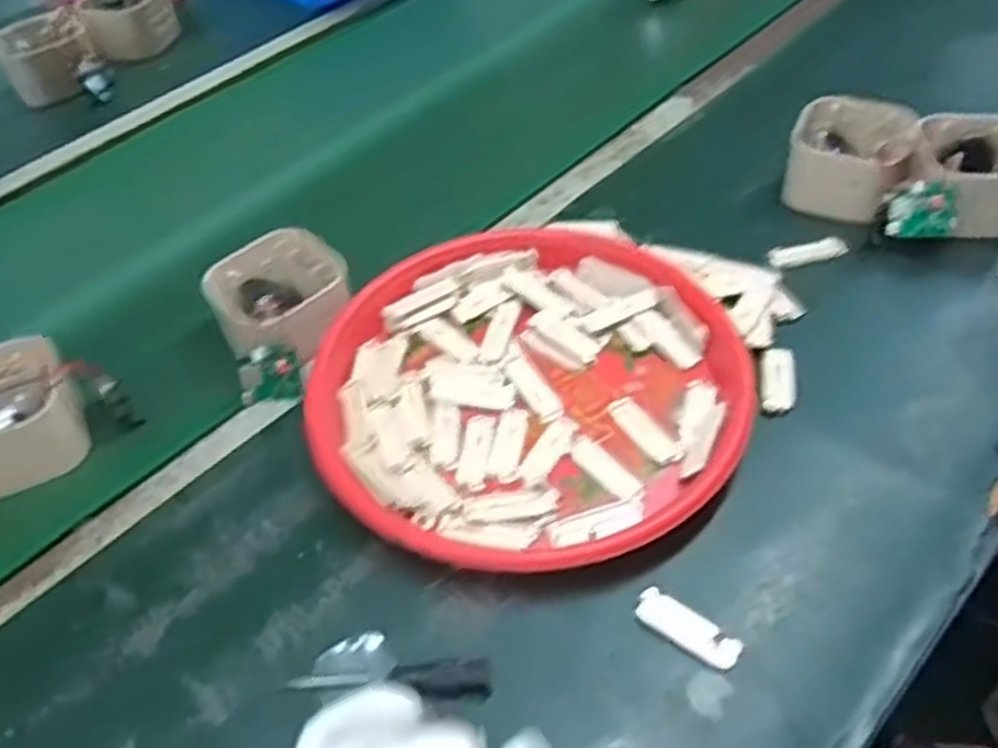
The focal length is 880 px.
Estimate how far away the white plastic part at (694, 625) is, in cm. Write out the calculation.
Endpoints: (638, 598), (737, 661)
Physical span: about 6.5 cm
Span in pixels = sqrt((737 - 638)^2 + (661 - 598)^2) = 117 px
Depth = focal length * physical span / span in pixels = 880 * 6.5 / 117 = 48.9 cm
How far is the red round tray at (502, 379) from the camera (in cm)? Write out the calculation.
Endpoints: (304, 399), (756, 399)
Physical span: about 31.4 cm
Span in pixels = 756 - 304 = 452 px
Depth = focal length * physical span / span in pixels = 880 * 31.4 / 452 = 61.1 cm
